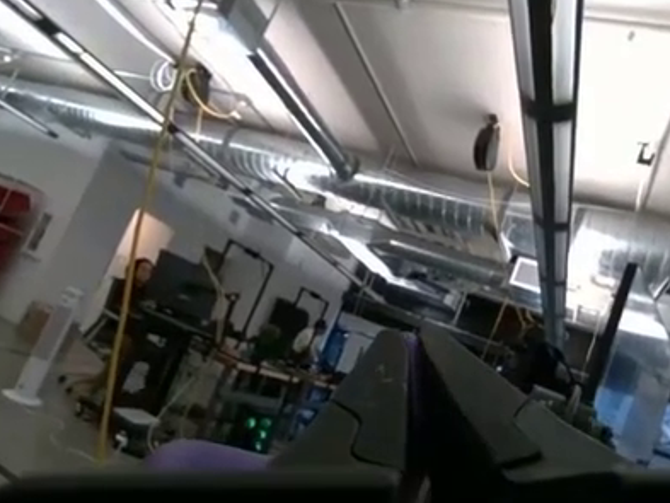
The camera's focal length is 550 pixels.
The distance between the lens and the spot at pixel (294, 82) is 4.15 metres.
The distance between the lens and the spot at pixel (621, 0) is 2.49 metres.
The distance between the lens and the spot at pixel (454, 17) is 3.04 metres.
The distance between the lens and the spot at pixel (137, 440) is 4.00 metres.
The distance between the lens and the spot at pixel (125, 164) is 5.69 metres.
The distance between the lens and the spot at pixel (58, 314) is 4.19 metres.
distance from the spot at pixel (125, 164) to the spot at pixel (454, 17) is roughly 3.86 metres
